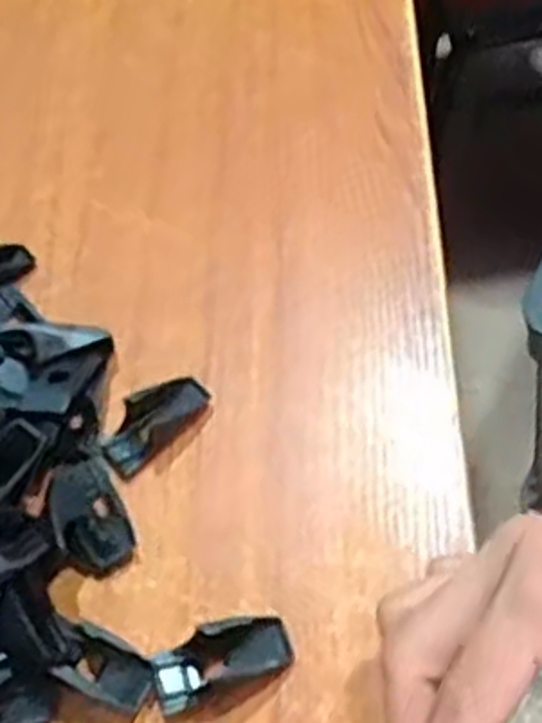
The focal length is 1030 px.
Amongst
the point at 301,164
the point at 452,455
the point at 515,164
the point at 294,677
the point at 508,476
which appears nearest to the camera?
the point at 294,677

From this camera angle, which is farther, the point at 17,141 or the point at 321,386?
the point at 17,141

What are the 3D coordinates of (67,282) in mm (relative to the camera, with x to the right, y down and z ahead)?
(-85, -33, 432)

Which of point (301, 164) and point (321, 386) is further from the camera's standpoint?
point (301, 164)

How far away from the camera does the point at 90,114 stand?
49.6 cm

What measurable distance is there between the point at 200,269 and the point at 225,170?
0.063 meters

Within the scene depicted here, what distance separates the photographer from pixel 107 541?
13.68 inches

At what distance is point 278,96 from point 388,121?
6.0 centimetres

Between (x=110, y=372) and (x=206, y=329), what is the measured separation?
4.0cm

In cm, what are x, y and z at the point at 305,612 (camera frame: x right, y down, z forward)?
(1.1, 7.8, 32.8)

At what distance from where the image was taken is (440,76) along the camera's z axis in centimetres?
106.3

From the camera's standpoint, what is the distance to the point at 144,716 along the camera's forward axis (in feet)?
1.047

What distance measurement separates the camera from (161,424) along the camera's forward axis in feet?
1.238

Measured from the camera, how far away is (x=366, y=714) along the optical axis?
30.7 cm

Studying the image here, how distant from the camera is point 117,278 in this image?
0.426 m

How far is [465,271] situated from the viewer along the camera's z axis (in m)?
1.179

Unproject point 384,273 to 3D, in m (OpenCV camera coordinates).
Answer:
(0.045, -0.035, 0.402)

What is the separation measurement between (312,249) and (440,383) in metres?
0.089

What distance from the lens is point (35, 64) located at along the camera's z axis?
20.88 inches

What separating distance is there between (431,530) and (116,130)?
0.841ft

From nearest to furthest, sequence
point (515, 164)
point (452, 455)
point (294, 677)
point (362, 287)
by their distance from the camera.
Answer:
point (294, 677), point (452, 455), point (362, 287), point (515, 164)

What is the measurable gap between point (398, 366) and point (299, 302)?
52 millimetres

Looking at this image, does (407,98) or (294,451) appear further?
(407,98)
